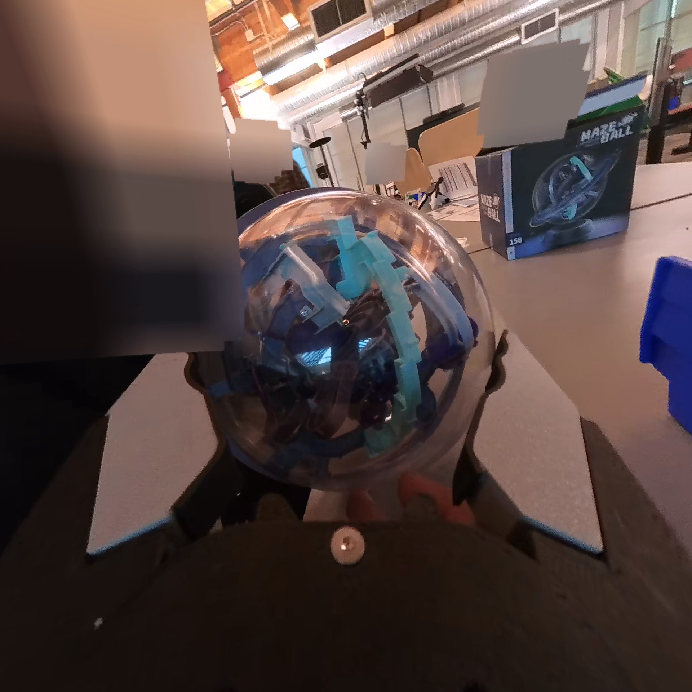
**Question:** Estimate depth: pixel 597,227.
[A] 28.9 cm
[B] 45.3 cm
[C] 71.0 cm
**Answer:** [B]

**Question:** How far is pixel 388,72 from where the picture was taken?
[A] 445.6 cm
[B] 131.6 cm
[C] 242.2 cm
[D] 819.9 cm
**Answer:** [B]

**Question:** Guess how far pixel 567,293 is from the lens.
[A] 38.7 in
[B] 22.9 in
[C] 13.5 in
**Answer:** [C]

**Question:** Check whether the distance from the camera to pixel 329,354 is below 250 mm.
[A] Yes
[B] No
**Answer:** [A]

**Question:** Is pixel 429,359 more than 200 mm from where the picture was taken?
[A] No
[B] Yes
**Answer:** [A]

